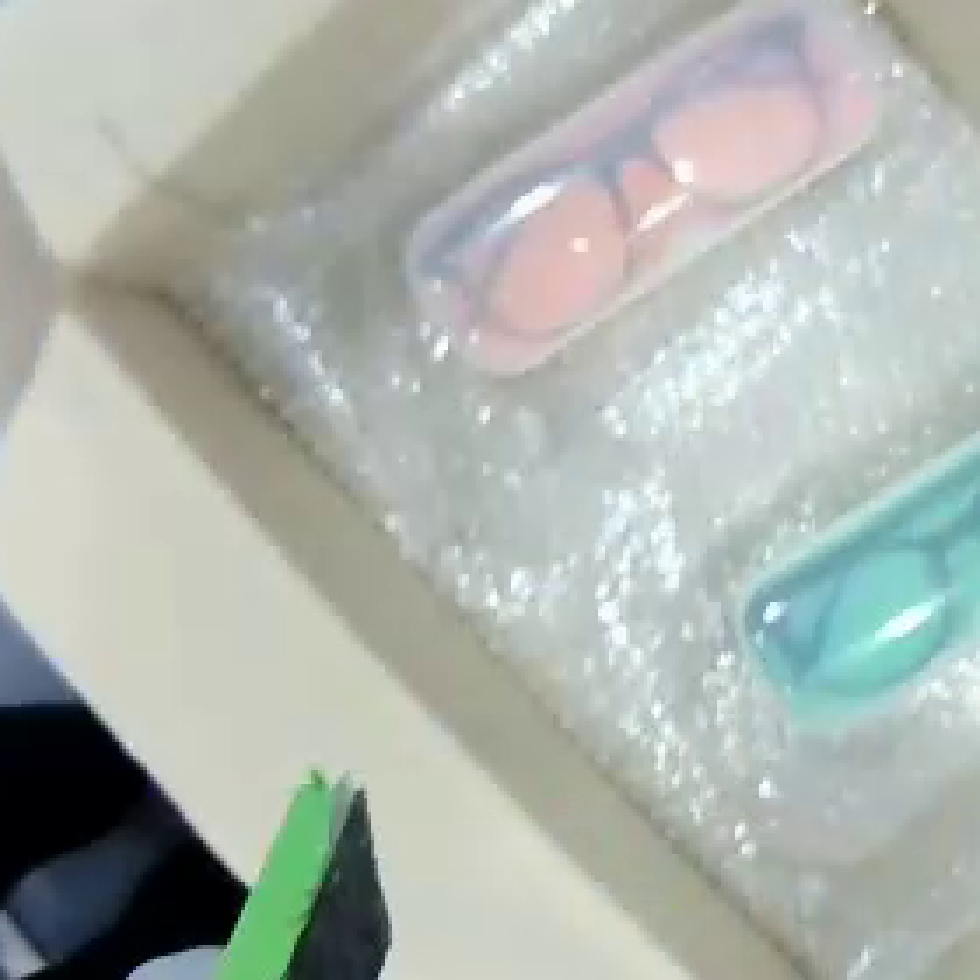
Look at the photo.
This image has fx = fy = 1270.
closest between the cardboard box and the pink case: cardboard box
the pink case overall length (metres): 0.171
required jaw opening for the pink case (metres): 0.063
